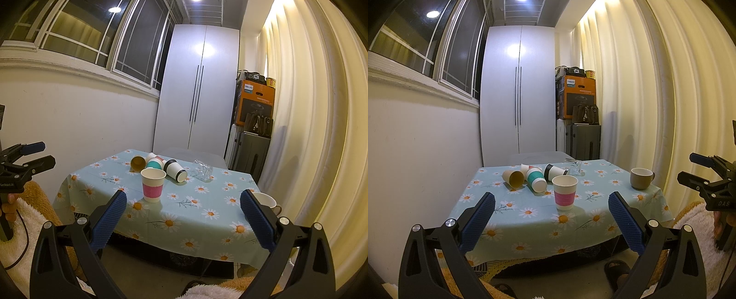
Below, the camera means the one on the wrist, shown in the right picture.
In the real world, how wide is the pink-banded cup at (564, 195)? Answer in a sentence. From the image, the width of the pink-banded cup at (564, 195) is estimated at 6.0 cm.
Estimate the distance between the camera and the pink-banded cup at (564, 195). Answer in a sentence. The camera is separated from the pink-banded cup at (564, 195) by 37.9 cm.
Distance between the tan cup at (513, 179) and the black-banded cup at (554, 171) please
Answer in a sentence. Taking depth into account, the tan cup at (513, 179) and the black-banded cup at (554, 171) are 16.9 cm apart.
